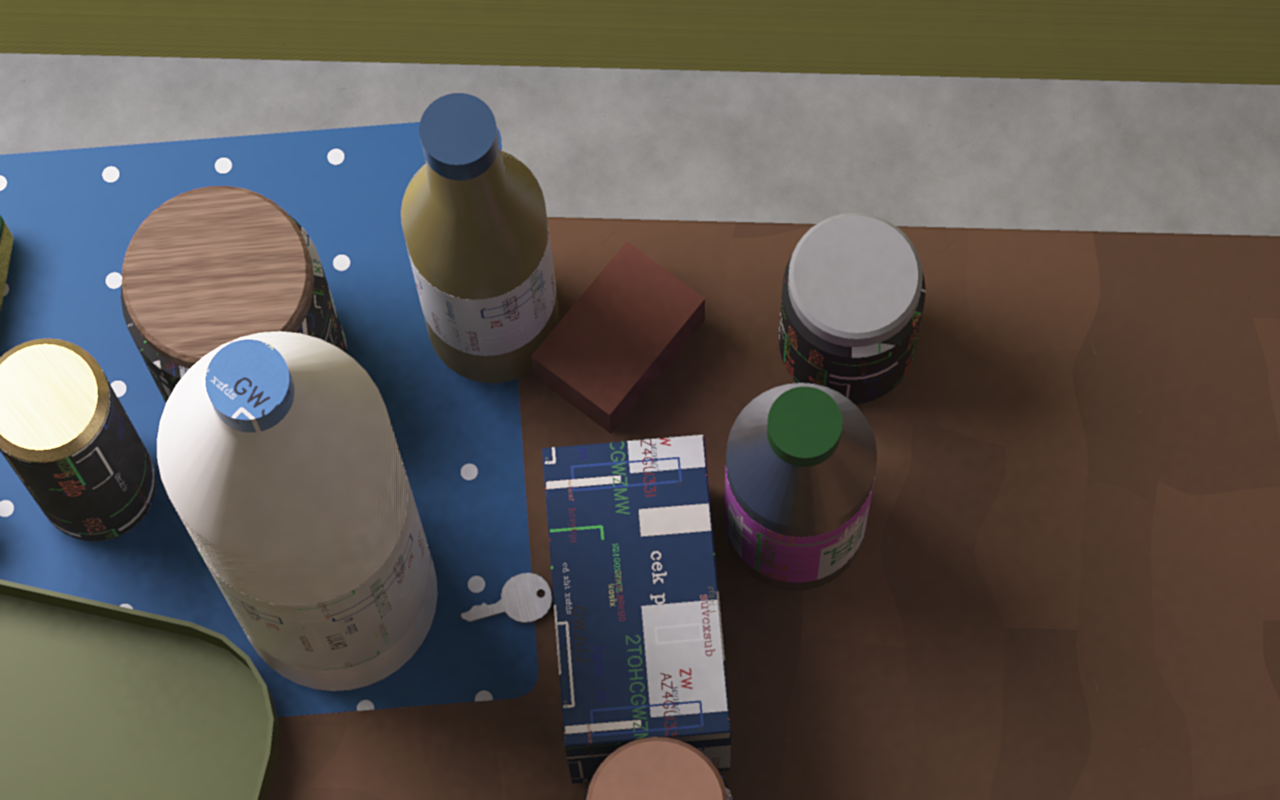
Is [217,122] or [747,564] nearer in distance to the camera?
[747,564]

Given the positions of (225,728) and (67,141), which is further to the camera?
(67,141)

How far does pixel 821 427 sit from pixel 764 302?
0.612ft

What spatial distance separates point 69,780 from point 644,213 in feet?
2.834

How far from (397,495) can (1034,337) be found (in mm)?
353

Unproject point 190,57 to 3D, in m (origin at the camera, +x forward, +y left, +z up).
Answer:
(2.277, 0.303, 0.231)

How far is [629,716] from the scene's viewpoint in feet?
4.555

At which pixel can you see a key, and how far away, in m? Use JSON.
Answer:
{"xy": [517, 601], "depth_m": 1.485}

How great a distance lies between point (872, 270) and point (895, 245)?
1.5 centimetres

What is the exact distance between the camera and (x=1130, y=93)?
225.8cm

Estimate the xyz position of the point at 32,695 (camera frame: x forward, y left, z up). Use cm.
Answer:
(147.6, 26.6, -12.9)

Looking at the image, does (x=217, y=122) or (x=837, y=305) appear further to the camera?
(x=217, y=122)

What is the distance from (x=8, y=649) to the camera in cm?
148.2

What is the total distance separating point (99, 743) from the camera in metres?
1.469

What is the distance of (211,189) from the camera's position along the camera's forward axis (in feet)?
4.642

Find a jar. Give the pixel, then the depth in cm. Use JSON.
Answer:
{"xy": [220, 279], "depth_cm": 140.3}

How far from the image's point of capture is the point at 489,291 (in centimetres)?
140.0

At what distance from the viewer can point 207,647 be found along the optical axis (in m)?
1.481

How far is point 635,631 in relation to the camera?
1399mm
